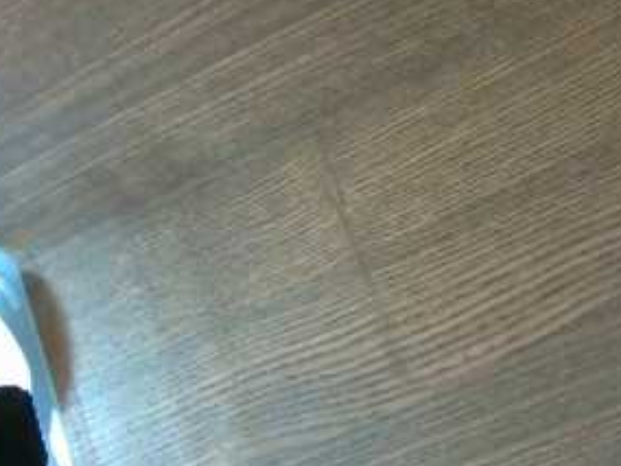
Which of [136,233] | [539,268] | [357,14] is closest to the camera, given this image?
[539,268]

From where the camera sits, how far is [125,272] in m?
0.289

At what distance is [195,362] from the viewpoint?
0.278 m

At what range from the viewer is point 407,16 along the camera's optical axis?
25.8 centimetres

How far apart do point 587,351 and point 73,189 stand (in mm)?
207

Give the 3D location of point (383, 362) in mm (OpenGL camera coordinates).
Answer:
(27, -45, -256)

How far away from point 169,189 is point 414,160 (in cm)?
9.8

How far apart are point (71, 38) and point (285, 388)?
170mm

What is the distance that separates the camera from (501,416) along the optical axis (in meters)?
0.243

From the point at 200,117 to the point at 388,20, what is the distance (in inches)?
3.26

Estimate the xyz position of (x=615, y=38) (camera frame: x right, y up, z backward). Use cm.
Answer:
(10.7, 6.8, -23.5)

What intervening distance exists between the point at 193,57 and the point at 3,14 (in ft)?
0.311

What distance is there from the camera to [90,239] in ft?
0.968

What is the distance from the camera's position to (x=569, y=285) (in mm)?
237

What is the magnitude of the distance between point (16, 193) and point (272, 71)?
0.120 m

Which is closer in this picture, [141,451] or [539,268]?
[539,268]

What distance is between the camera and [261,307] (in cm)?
27.1

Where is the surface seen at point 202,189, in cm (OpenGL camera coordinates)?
(-4.1, 1.8, -28.1)

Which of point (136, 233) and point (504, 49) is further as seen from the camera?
point (136, 233)

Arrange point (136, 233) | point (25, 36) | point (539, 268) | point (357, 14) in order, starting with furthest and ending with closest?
point (25, 36)
point (136, 233)
point (357, 14)
point (539, 268)

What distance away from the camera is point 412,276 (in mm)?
254

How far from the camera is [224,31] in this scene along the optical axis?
0.923 feet
